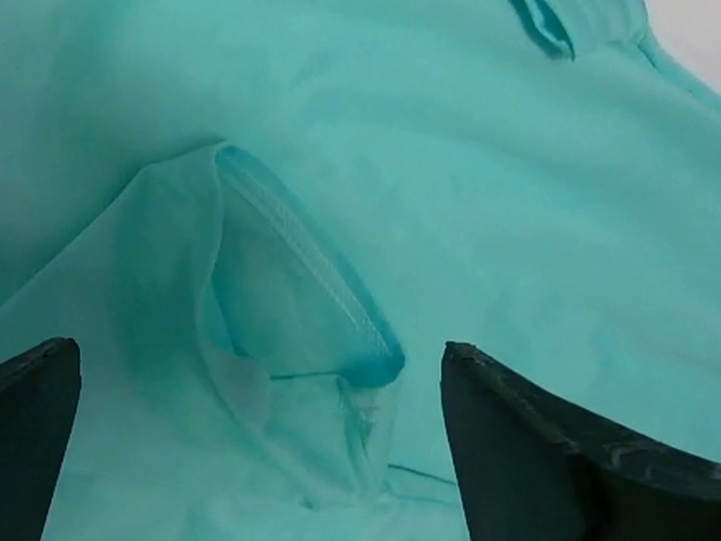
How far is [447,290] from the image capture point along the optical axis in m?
0.269

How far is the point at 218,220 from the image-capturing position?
23.0cm

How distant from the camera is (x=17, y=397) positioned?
0.110 meters

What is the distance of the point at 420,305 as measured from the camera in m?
0.268

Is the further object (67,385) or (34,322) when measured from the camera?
(34,322)

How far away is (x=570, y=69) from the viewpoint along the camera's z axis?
0.257 meters

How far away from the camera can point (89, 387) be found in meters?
0.232

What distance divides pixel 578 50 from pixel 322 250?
121mm

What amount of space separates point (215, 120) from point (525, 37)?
4.61 inches

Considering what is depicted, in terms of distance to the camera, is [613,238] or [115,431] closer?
[115,431]

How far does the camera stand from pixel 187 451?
0.253 metres

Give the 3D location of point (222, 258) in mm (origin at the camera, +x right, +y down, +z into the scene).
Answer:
(-50, -4, 234)

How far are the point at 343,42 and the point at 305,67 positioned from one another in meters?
0.016

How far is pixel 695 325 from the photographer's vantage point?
0.317m

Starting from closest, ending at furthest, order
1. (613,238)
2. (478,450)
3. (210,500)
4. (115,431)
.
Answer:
(478,450) → (115,431) → (210,500) → (613,238)

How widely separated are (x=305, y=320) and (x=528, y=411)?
0.157 m

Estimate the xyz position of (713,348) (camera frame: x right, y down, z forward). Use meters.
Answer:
(0.164, 0.037, 0.325)

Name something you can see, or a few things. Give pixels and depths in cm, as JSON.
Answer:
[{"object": "sleeve", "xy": [293, 267], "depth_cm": 24.5}]
